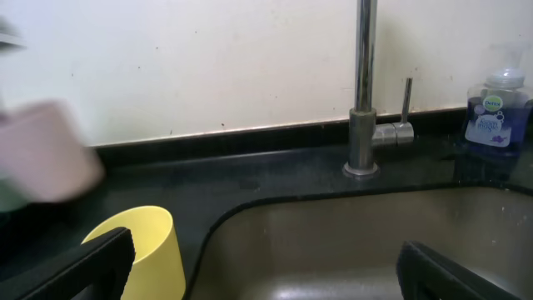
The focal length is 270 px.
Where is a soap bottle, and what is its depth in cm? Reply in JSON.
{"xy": [495, 108], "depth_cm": 38.9}
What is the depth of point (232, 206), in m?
0.368
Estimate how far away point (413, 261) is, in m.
0.087
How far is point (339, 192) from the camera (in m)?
0.367
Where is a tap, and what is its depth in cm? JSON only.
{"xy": [361, 99], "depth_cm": 36.3}
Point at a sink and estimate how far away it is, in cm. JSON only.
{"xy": [350, 249], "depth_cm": 39.8}
